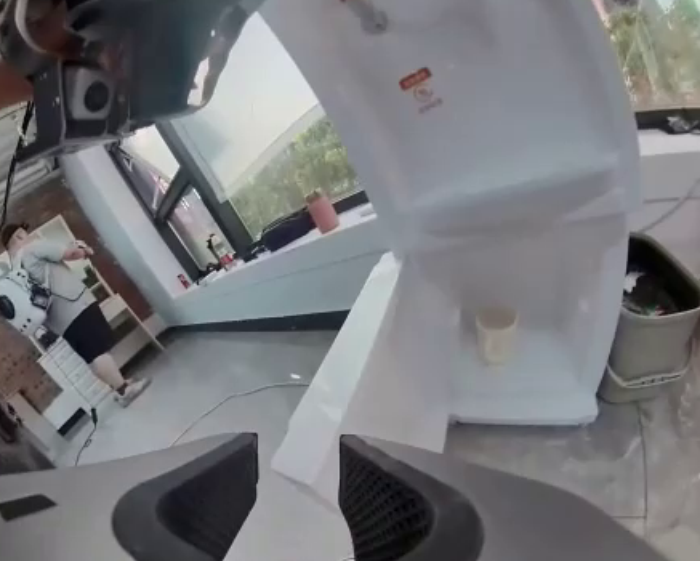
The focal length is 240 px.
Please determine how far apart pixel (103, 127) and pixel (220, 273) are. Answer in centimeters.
141.7 centimeters
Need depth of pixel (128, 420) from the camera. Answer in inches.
37.1 inches
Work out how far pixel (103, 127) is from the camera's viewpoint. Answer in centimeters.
9.5 centimeters
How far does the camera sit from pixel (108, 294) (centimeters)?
185.9 centimeters
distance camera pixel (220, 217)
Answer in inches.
52.4 inches
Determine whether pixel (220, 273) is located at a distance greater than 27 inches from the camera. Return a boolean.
true
